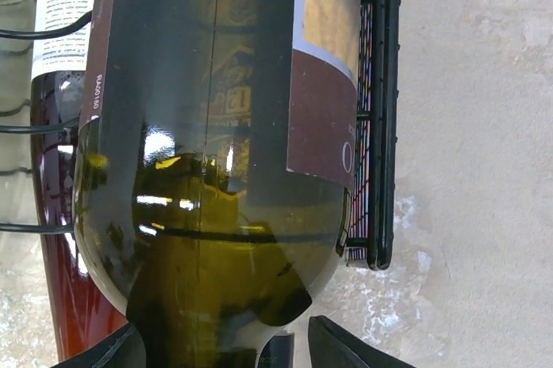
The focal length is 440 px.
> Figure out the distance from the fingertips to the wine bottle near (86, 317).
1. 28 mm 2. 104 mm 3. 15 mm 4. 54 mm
2.
